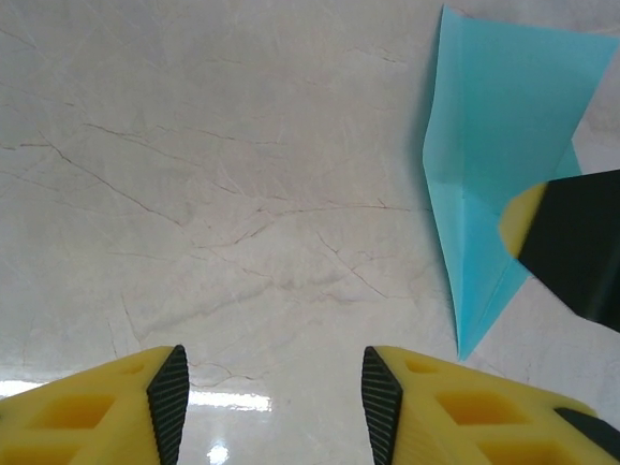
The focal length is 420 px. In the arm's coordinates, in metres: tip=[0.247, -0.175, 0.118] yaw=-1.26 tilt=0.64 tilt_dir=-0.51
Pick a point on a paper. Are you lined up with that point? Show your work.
Paper: at (516, 86)
Going straight down, the gripper lands at: (161, 283)
Error right in the picture ~ 0.217 m
Error up in the picture ~ 0.104 m
Picture right, in the arm's axes = (cos(yaw), sin(yaw)) = (cos(-1.26), sin(-1.26)) = (0.306, -0.952)
Picture up, in the arm's axes = (-sin(yaw), cos(yaw)) = (0.952, 0.306)
Move = error right * picture right + error up * picture up = 0.217 * (0.306, -0.952) + 0.104 * (0.952, 0.306) = (0.165, -0.175) m
New position = tip + move = (0.247, -0.175) + (0.165, -0.175) = (0.412, -0.350) m
Length of the move = sqrt(0.165**2 + (-0.175)**2) = 0.241 m
Lined up (within 0.02 m)? 0.241 >= 0.02, so no
